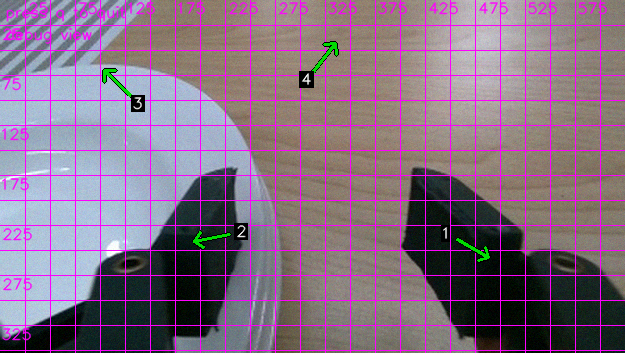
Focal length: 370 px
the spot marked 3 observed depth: 165 millimetres
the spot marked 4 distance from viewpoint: 253 millimetres
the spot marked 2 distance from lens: 67 millimetres
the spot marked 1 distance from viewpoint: 70 millimetres
